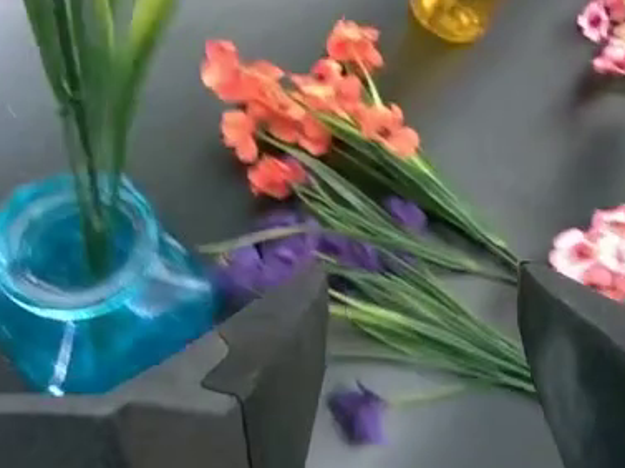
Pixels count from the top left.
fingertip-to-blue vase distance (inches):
5.0
